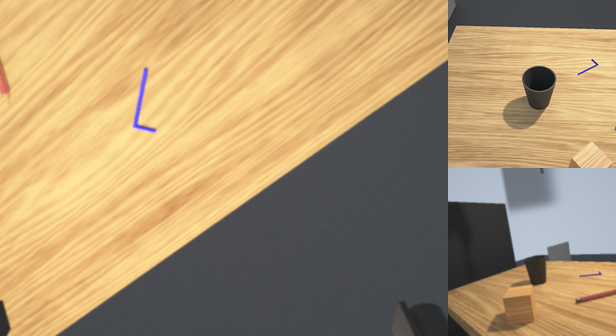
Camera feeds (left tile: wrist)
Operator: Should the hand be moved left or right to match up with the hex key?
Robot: left
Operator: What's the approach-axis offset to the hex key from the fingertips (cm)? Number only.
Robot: 37.9
